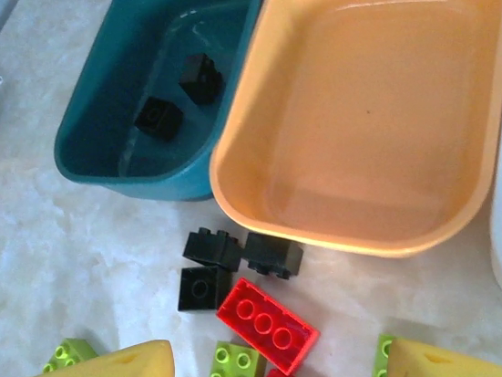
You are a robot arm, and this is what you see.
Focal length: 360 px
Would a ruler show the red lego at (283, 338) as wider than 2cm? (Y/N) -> Y.
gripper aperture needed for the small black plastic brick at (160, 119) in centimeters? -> ~3.8cm.
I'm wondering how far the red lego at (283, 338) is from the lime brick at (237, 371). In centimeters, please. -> ~3.8cm.
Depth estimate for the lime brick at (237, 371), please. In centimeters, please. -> ~23.1cm.
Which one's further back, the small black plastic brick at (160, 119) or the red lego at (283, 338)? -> The small black plastic brick.
